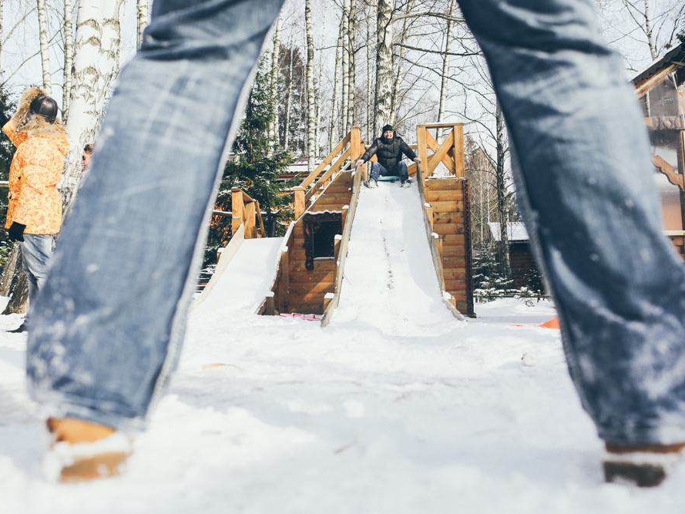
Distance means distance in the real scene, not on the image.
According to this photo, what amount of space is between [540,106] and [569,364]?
1.31 feet

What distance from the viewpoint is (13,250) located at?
30.9 ft

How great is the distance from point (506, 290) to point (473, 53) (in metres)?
7.18

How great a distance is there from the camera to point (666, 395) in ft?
1.95

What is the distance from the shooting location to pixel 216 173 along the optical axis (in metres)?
0.78

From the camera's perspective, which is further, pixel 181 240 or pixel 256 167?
pixel 256 167

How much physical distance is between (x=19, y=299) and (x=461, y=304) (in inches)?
288

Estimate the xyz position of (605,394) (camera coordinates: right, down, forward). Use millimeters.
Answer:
(362, 190, 619)

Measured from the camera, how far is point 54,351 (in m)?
0.65

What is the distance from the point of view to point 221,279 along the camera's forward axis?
7539mm

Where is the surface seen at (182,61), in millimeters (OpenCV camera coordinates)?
(-264, -323, 762)

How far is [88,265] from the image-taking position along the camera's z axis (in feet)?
2.20

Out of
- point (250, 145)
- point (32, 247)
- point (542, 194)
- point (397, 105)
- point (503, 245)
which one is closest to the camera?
point (542, 194)

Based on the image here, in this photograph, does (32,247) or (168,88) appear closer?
(168,88)

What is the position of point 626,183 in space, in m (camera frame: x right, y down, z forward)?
(0.40, -0.10, 0.64)

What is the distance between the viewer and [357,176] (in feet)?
28.3

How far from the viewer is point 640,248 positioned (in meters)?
0.62

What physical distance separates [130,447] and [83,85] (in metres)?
5.78

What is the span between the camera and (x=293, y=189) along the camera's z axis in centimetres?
924

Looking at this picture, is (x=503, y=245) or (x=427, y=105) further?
(x=427, y=105)

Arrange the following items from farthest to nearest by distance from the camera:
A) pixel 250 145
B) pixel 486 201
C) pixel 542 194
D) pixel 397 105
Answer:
pixel 486 201
pixel 397 105
pixel 250 145
pixel 542 194

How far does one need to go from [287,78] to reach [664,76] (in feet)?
73.9

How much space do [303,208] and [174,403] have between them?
8.27 meters
